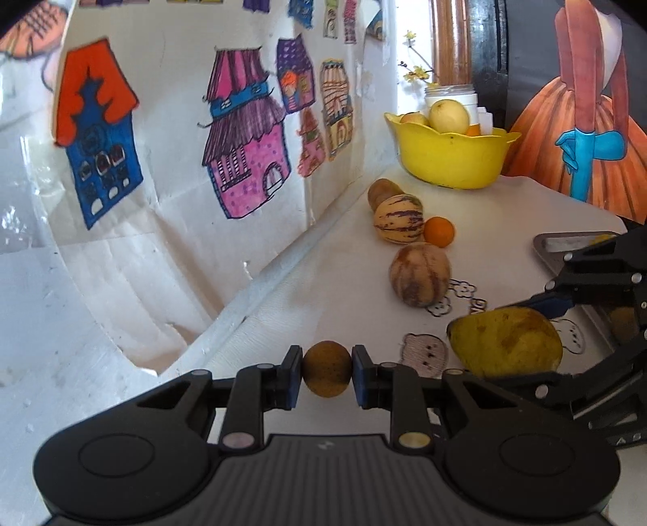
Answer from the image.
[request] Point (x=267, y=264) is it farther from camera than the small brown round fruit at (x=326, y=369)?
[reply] Yes
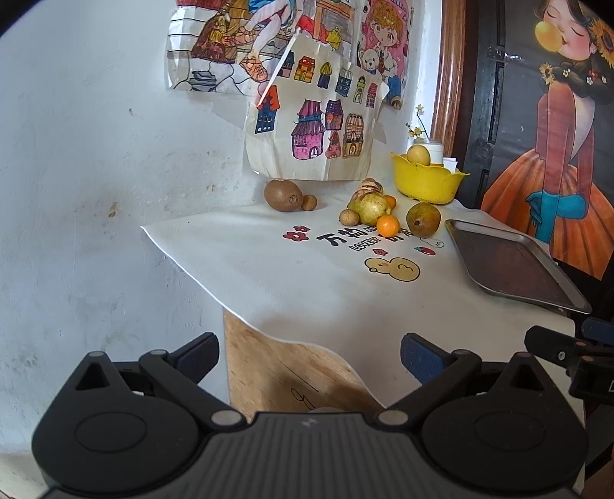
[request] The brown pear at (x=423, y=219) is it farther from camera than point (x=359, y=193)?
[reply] No
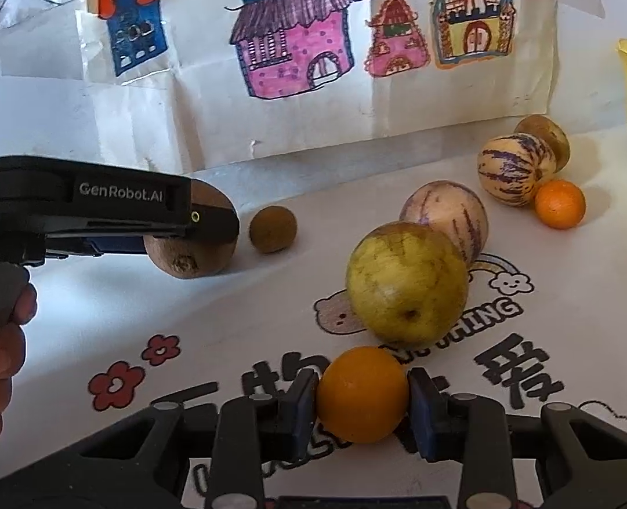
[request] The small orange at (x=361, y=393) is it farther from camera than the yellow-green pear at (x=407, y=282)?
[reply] No
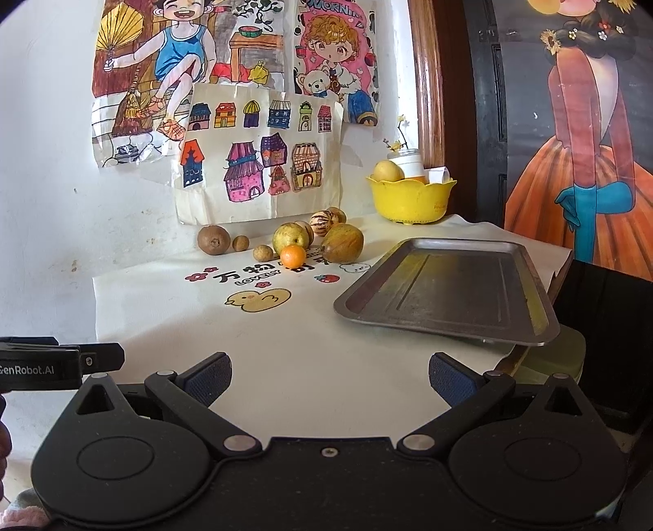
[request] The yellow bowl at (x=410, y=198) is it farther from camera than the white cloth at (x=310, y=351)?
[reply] Yes
